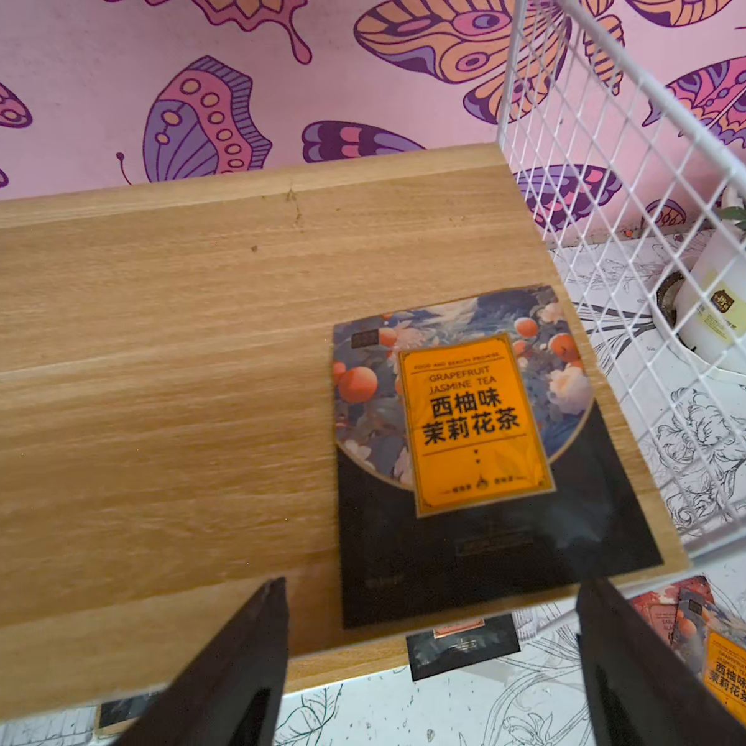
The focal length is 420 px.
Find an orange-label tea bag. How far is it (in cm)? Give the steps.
Position in the image: (478, 457)
Opposite edges: (458, 345), (486, 501)
Apparent size = √((486 - 458)² + (501 - 345)²) = 158 px
Actual size ≈ 4.8 cm
Depth = focal length × actual size / apparent size = 420 × 4.8 / 158 = 12.8 cm
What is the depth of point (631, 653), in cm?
7.3
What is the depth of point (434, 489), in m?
0.115
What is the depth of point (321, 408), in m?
0.132
